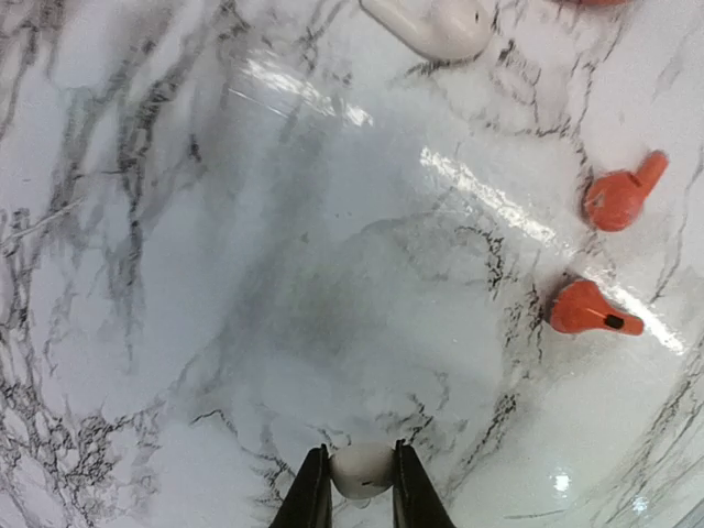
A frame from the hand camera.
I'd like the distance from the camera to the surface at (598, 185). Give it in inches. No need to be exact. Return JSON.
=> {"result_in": 3}
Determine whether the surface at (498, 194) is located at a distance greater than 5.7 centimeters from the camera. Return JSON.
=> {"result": true}
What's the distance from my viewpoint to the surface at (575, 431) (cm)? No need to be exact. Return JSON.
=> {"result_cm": 11}
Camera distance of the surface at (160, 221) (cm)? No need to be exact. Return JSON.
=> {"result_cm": 10}
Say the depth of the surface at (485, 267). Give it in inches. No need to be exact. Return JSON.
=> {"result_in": 4}
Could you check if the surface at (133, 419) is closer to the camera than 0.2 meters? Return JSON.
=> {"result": true}
